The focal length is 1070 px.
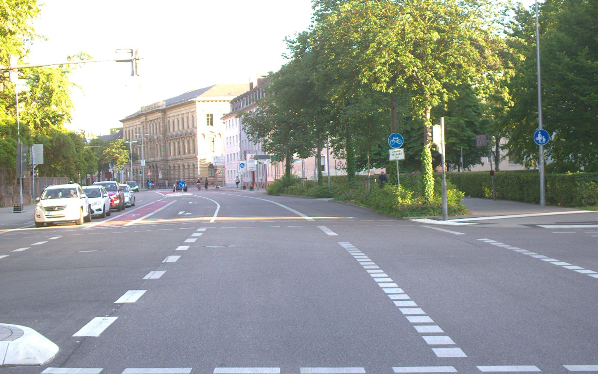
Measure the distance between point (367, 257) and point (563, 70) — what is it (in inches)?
912

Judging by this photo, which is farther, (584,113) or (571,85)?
(571,85)

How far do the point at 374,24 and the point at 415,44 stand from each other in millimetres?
4228

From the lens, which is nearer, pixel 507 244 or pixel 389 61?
pixel 507 244

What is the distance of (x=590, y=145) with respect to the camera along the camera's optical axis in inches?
1821

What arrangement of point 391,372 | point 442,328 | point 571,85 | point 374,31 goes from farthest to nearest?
point 571,85, point 374,31, point 442,328, point 391,372

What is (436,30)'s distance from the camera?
122ft

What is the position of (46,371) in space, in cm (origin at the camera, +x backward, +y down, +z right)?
(-844, 148, -198)

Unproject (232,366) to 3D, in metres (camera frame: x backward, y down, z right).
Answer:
(-8.73, 1.49, -0.53)

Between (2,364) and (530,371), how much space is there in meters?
4.25

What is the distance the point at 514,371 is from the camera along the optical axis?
8393 mm

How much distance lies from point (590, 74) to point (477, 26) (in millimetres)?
6735

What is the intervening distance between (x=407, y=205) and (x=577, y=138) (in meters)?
11.9

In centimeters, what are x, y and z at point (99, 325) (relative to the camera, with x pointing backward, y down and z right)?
(-1109, 147, -205)

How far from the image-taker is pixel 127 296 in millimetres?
13749

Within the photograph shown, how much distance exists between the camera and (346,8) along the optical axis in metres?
39.7

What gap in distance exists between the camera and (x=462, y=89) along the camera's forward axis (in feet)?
126

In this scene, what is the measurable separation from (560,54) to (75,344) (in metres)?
34.4

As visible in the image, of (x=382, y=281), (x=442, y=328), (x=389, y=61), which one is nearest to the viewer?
(x=442, y=328)

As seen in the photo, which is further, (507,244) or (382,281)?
(507,244)

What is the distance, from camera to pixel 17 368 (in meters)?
8.65

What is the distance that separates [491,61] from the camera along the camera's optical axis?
38.1m

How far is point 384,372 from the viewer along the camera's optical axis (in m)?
8.39
